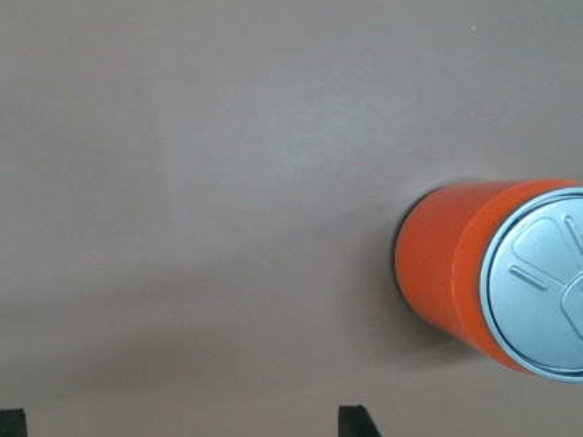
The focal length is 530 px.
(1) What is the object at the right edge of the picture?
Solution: An orange can with a silver top.
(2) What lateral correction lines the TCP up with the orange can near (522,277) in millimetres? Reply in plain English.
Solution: 268 mm right, more or less.
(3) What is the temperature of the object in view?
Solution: Can't tell from the photo.
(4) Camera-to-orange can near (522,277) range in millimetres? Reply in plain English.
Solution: Close to 439 mm.
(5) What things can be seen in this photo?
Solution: An orange can with a silver top, a plain greyish-brown surface, and two dark gripper tips at the bottom edge.
